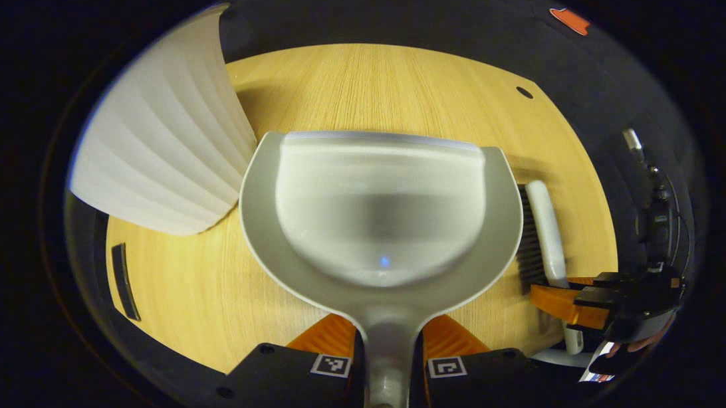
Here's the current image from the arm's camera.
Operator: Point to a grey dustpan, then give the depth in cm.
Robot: <386, 214>, 16 cm
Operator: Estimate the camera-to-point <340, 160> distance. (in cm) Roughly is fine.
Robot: 17
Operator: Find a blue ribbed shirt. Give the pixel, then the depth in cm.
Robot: not visible
